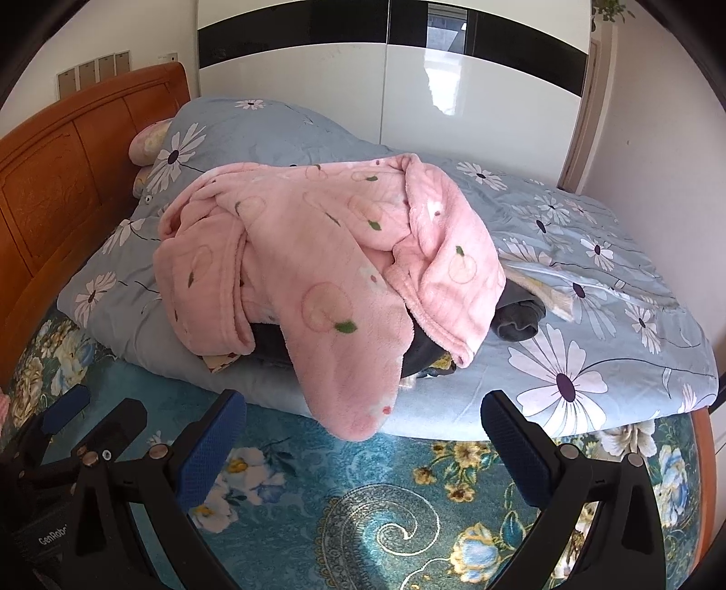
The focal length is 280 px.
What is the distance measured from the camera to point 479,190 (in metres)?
0.794

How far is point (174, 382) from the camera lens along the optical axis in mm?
373

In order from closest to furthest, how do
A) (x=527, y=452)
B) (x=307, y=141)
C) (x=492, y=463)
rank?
(x=527, y=452), (x=492, y=463), (x=307, y=141)

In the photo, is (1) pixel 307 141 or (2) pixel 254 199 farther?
(1) pixel 307 141

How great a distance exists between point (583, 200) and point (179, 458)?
1.454 m

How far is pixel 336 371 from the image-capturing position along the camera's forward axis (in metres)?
0.220

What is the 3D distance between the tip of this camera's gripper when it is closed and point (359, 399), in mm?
105

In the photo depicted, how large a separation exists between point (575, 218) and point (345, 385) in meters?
1.009

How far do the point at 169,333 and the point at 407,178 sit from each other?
429 mm

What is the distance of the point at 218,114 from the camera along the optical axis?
619 mm

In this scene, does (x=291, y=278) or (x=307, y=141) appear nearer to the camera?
(x=291, y=278)

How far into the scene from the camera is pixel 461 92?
0.963 m

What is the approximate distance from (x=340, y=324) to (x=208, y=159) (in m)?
0.712

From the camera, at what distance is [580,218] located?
75.2 cm

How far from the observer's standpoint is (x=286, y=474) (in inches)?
11.73

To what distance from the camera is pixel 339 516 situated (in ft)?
0.869

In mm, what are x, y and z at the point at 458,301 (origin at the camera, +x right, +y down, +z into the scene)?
(109, -12, 305)

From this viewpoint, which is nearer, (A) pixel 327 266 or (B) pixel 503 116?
(A) pixel 327 266

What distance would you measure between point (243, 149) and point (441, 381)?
2.529 ft

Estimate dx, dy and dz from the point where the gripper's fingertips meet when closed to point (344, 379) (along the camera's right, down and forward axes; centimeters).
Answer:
(-1.6, 1.8, 9.3)

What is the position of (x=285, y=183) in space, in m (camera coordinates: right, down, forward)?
(-0.081, -0.136, 0.263)

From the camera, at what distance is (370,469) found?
1.008 ft

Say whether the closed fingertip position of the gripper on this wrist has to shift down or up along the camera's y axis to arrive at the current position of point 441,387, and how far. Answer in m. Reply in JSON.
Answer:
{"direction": "down", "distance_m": 0.059}

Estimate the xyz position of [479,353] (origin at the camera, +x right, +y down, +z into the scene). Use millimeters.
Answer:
(167, 59, 369)

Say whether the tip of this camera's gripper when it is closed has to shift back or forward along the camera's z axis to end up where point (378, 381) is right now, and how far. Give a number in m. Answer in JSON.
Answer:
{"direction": "forward", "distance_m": 0.104}

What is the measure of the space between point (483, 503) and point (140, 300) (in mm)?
653

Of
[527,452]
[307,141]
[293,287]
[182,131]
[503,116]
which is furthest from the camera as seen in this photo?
[503,116]
